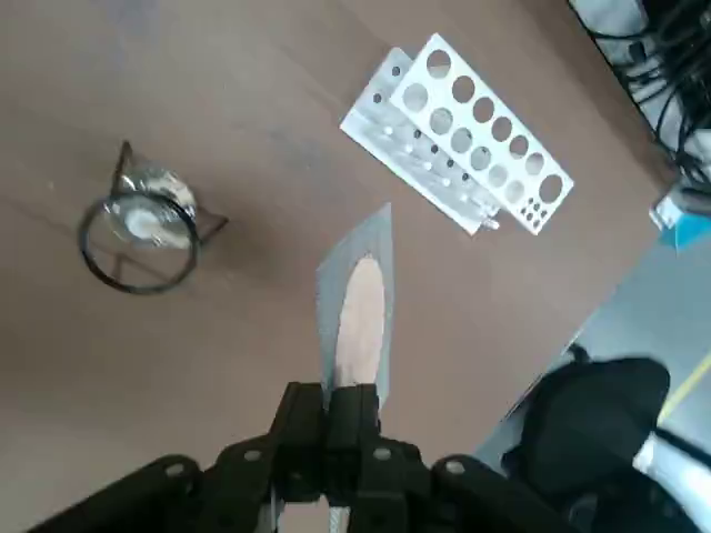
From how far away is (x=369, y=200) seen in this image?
19.37 inches

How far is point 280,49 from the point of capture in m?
0.409

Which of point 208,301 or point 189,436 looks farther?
point 189,436

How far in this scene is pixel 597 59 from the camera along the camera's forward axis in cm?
51.8

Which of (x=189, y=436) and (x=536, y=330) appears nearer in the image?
(x=189, y=436)

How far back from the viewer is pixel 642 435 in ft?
4.724

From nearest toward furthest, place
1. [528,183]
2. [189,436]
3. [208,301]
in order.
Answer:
[528,183], [208,301], [189,436]

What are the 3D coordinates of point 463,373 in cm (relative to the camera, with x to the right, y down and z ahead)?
(15.5, 15.2, 63.4)

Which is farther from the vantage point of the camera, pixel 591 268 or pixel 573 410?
pixel 573 410

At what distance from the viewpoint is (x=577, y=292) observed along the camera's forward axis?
2.115 feet

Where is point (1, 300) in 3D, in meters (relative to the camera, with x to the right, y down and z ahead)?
(-0.345, 0.028, 0.412)

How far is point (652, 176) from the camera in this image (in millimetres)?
609

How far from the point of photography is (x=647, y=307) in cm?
197.4

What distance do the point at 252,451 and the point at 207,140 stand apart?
1.238ft

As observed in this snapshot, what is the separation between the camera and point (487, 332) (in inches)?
24.35

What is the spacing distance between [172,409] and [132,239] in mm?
229

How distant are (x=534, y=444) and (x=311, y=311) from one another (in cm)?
108.8

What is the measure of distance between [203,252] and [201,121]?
0.435 feet

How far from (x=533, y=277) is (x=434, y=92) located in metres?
0.340

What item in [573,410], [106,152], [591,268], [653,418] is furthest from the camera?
[653,418]

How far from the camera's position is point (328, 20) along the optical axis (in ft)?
1.355

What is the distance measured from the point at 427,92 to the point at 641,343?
2172 millimetres

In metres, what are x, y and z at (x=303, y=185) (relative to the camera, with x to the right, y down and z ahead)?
(-0.059, -0.092, 0.463)
